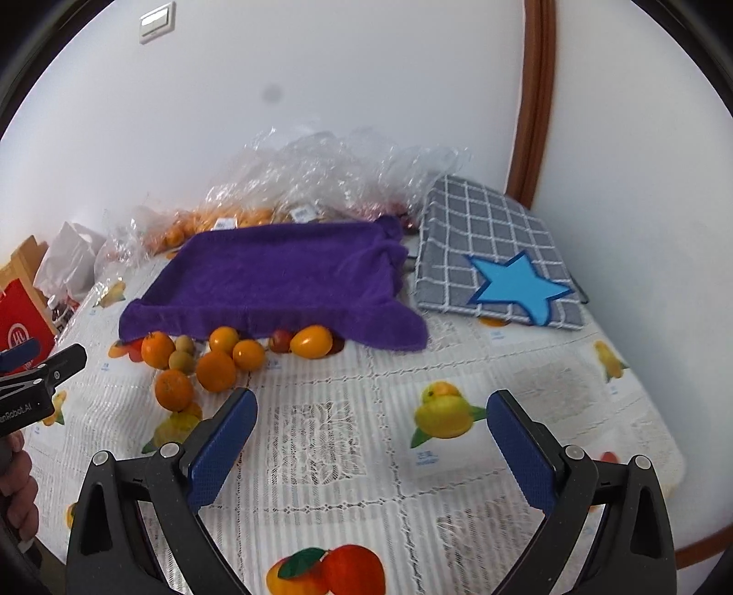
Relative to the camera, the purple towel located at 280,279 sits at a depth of 374 mm.
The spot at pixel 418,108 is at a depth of 471 mm.
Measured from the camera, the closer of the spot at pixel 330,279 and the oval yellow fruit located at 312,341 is the oval yellow fruit located at 312,341.
